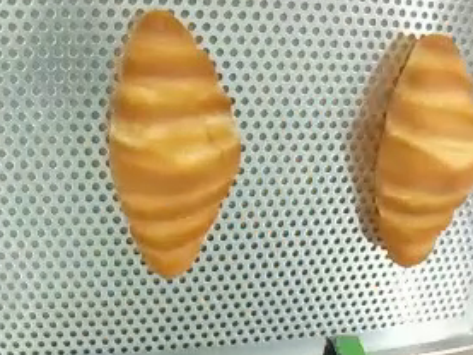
[request] Check whether the golden-brown croissant bread located at column 173, row 140 measures more than 27 millimeters from side to side.
[reply] Yes
[request] Need the golden-brown croissant bread located at column 173, row 140's length. Use millimetres. Digits only.
[reply] 141
[request] How much distance separates the camera from the golden-brown croissant bread located at column 173, row 140, in millimetres? Digits only.
[reply] 302
